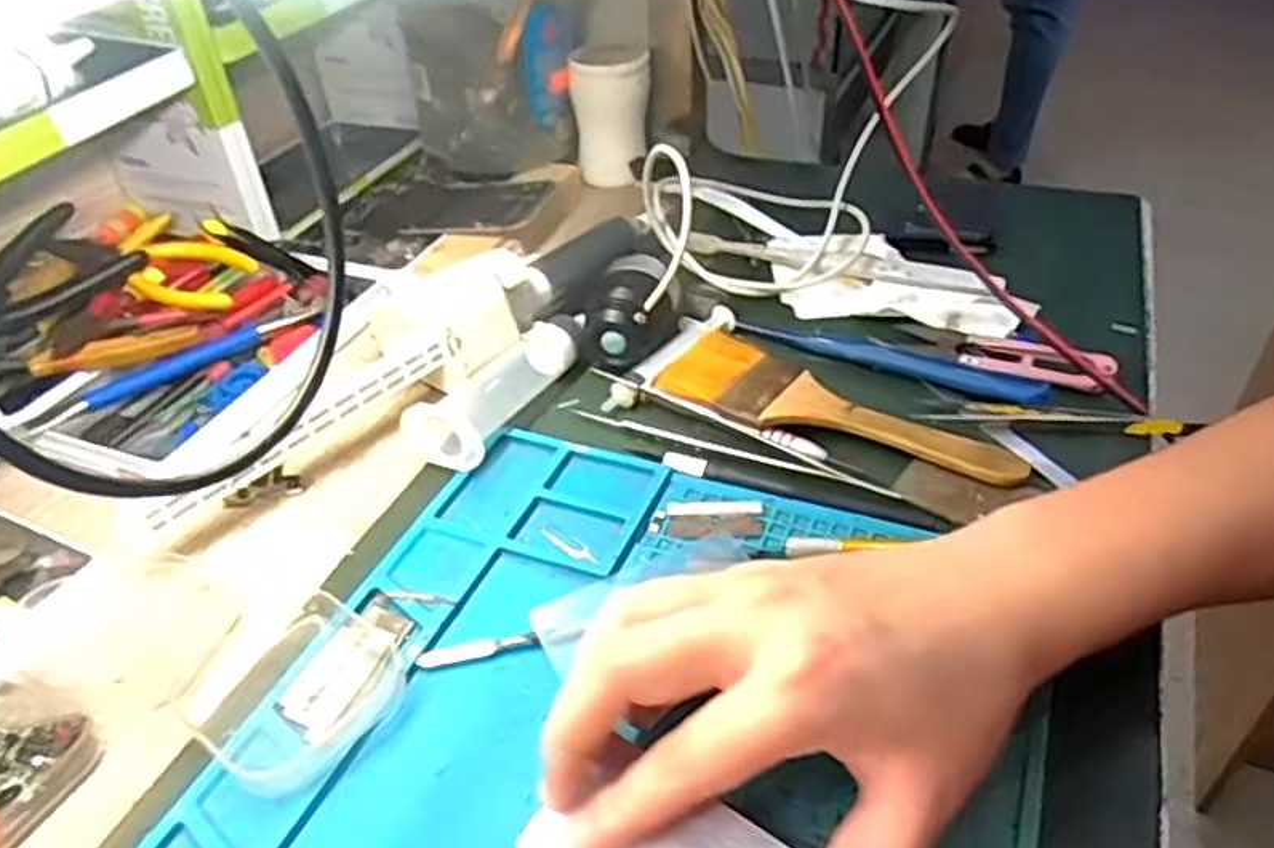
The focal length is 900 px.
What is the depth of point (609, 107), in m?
0.598
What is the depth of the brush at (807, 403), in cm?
40.8
